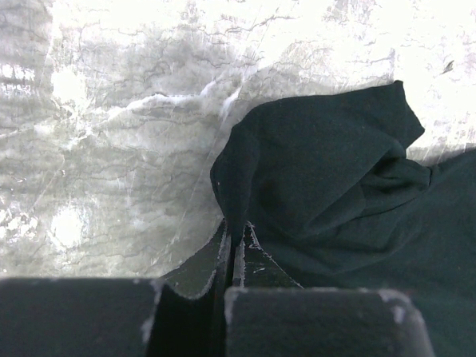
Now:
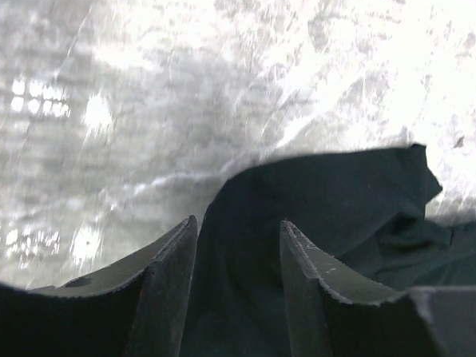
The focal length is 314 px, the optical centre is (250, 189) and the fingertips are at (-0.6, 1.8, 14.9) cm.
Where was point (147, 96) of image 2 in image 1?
[113, 6]
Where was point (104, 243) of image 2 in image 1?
[80, 173]
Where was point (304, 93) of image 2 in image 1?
[286, 6]
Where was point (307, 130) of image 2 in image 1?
[291, 49]
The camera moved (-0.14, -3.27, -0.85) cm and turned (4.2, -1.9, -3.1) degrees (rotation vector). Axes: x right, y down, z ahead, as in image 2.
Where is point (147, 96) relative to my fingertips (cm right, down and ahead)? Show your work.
Same point in image 1: (113, 6)
Lens distortion: small
Corrected for the turn = (113, 6) rotated by (-4.2, 1.9, 3.1) degrees = (139, 31)
Parallax in y = 31 - 96 = -65 px
Pixels from centre = 31 - 189 = -158 px
Depth = (focal length * move down - pixels from centre * move ahead) / parallax = (314 * (-3.27) - (-158) * (-0.85)) / (-65) = (-1026.78 - 134.3) / (-65) = -1161.08 / (-65) = 17.9 cm
Right of the camera = (x - centre x) * depth / focal length = (147 - 250) * 17.9 / 314 = -5.9 cm
Down from the camera = (y - centre y) * depth / focal length = (96 - 189) * 17.9 / 314 = -5.3 cm
Offset = (right, down, depth) - fingertips = (-5.9, -5.3, 17.9) - (-0.6, 1.8, 14.9) = (-5.3, -7.1, 3.0) cm
Between the fingers? no
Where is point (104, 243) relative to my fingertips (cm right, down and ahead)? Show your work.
Same point in image 1: (80, 173)
Lens distortion: small
Corrected for the turn = (80, 173) rotated by (-4.2, 1.9, 3.1) degrees = (94, 187)
Parallax in y = 187 - 243 = -56 px
Pixels from centre = 187 - 189 = -2 px
Depth = (focal length * move down - pixels from centre * move ahead) / parallax = (314 * (-3.27) - (-2) * (-0.85)) / (-56) = (-1026.78 - 1.7) / (-56) = -1028.48 / (-56) = 18.4 cm
Right of the camera = (x - centre x) * depth / focal length = (104 - 250) * 18.4 / 314 = -8.6 cm
Down from the camera = (y - centre y) * depth / focal length = (243 - 189) * 18.4 / 314 = 3.2 cm
Offset = (right, down, depth) - fingertips = (-8.6, 3.2, 18.4) - (-0.6, 1.8, 14.9) = (-8.0, 1.4, 3.5) cm
Between the fingers? no
